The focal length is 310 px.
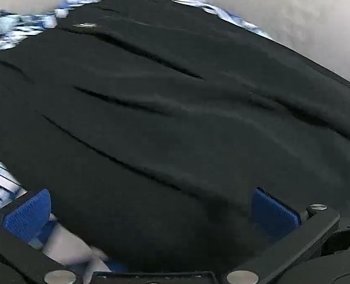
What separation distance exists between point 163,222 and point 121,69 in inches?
5.19

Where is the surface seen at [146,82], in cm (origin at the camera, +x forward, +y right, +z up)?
(23.4, -2.2, 4.5)

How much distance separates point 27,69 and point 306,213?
0.21 metres

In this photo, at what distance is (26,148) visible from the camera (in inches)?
7.02

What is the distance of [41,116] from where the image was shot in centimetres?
19.5

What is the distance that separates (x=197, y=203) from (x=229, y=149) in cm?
4.9

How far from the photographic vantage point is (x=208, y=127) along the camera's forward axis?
0.22m

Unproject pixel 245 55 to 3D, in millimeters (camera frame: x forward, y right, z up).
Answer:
(303, 73, 87)

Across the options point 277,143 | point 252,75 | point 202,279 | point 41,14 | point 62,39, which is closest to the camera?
point 202,279

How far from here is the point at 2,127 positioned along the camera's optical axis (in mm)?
182

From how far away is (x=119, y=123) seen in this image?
0.679ft

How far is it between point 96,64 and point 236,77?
0.407ft

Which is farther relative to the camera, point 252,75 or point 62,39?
point 252,75

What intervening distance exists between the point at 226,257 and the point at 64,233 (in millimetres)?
92

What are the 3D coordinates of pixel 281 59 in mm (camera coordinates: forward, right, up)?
(314, 116, 87)

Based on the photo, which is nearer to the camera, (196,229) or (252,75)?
(196,229)

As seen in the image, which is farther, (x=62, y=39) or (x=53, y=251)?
(x=62, y=39)

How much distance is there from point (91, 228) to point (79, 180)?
31 millimetres

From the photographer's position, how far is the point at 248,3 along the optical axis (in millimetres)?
478

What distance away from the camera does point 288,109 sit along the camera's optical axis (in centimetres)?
27.6

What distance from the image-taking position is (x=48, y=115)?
0.20 m

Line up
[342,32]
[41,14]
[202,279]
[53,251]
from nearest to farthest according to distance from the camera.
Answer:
[202,279], [53,251], [41,14], [342,32]

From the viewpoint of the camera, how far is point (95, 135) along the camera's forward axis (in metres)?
0.20
